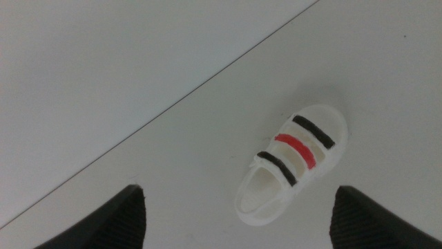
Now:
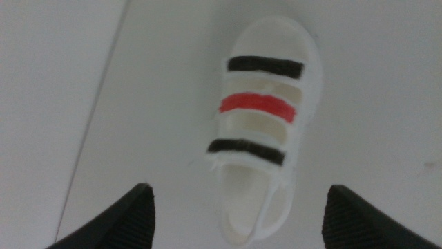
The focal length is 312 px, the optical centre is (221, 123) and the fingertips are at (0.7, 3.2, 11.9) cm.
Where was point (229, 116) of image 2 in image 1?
[277, 144]
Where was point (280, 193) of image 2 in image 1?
[277, 204]
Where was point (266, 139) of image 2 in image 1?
[291, 168]
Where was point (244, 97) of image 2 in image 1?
[293, 139]
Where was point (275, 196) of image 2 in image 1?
[273, 203]
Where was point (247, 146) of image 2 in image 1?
[280, 165]
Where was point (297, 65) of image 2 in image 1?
[331, 142]
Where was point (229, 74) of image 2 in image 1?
[291, 122]
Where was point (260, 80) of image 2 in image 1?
[306, 136]
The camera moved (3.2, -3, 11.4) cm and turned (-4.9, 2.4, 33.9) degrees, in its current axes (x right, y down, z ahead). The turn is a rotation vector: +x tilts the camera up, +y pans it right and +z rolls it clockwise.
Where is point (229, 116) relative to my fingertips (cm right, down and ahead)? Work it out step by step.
In image 1: (277, 144)
Lens distortion: small
Corrected for the turn = (277, 144) rotated by (4.9, -2.4, -33.9) degrees = (259, 88)
Parallax in x = 259 - 229 = 30 px
Pixels from centre = 259 - 221 = 38 px
Depth = (focal length * move right - pixels from centre * move ahead) / parallax = (312 * 3.2 - 38 * 11.4) / 30 = (998.4 - 433.2) / 30 = 565.2 / 30 = 18.8 cm
Right of the camera = (x - centre x) * depth / focal length = (229 - 221) * 18.8 / 312 = 0.5 cm
Down from the camera = (y - centre y) * depth / focal length = (116 - 123) * 18.8 / 312 = -0.4 cm
From the fingertips = (right, down, depth) - fingertips = (0.5, -0.4, 18.8) - (0.7, 3.2, 11.9) = (-0.2, -3.6, 6.9) cm
Between the fingers? no
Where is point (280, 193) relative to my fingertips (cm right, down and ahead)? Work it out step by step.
In image 1: (277, 204)
Lens distortion: small
Corrected for the turn = (277, 204) rotated by (4.9, -2.4, -33.9) degrees = (291, 137)
Parallax in y = 137 - 193 = -56 px
Pixels from centre = 137 - 123 = 14 px
Depth = (focal length * move down - pixels from centre * move ahead) / parallax = (312 * (-3) - 14 * 11.4) / (-56) = (-936 - 159.6) / (-56) = -1095.6 / (-56) = 19.6 cm
Right of the camera = (x - centre x) * depth / focal length = (280 - 221) * 19.6 / 312 = 3.7 cm
Down from the camera = (y - centre y) * depth / focal length = (193 - 123) * 19.6 / 312 = 4.4 cm
From the fingertips = (right, down, depth) - fingertips = (3.7, 4.4, 19.6) - (0.7, 3.2, 11.9) = (3.0, 1.2, 7.7) cm
Between the fingers? no
